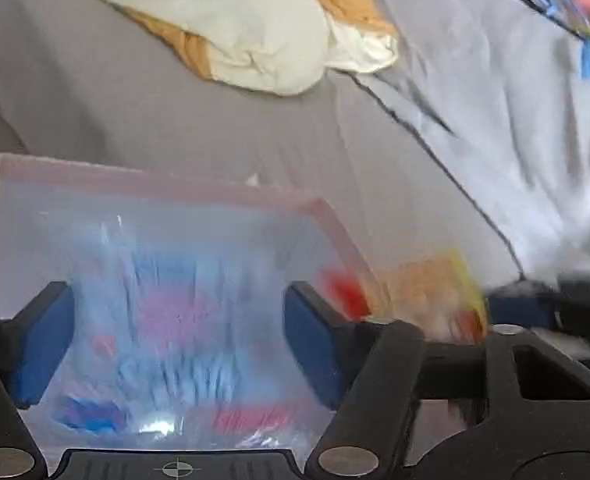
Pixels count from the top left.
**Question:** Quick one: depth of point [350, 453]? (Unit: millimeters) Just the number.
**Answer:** 69

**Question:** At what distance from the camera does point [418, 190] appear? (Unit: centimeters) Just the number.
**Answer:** 76.2

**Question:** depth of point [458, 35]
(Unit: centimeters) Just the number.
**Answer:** 95.5

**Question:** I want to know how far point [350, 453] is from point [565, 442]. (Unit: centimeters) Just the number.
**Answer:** 2.9

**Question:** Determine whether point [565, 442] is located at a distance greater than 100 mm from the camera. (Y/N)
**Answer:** N

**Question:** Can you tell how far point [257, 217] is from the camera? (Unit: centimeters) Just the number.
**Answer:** 34.0

